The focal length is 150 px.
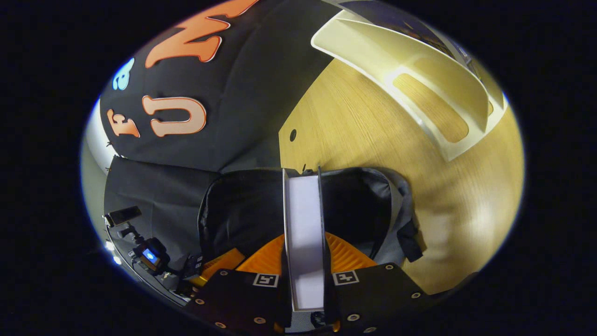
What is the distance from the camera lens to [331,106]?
0.38 meters

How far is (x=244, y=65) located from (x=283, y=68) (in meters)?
0.14

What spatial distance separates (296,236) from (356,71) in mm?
430

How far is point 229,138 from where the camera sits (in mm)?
702

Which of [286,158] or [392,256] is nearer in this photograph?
[392,256]

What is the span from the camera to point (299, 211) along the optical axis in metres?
0.13

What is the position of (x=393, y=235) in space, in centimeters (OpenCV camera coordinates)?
(13.6, 10.5, 16.7)

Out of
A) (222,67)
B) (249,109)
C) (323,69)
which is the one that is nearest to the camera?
(222,67)

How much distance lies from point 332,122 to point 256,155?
65.2 centimetres

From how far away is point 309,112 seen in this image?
1.620 ft

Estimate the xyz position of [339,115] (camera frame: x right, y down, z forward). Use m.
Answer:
(0.104, -0.166, 0.354)

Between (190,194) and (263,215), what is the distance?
835 mm

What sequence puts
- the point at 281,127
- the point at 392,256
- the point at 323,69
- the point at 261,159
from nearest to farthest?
the point at 392,256 < the point at 323,69 < the point at 281,127 < the point at 261,159

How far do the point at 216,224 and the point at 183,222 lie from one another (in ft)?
3.04

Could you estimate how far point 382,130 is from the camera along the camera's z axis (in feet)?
0.80

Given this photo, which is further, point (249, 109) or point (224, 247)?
point (249, 109)

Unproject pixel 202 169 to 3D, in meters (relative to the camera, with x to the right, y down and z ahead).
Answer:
(-0.687, -0.019, 0.895)

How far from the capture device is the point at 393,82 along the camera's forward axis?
201 mm

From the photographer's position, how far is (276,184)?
0.22 m

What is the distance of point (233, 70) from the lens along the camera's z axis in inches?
14.08

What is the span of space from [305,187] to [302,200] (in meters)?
0.01

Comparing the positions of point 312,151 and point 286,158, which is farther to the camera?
point 286,158

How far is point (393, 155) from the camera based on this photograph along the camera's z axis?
221mm
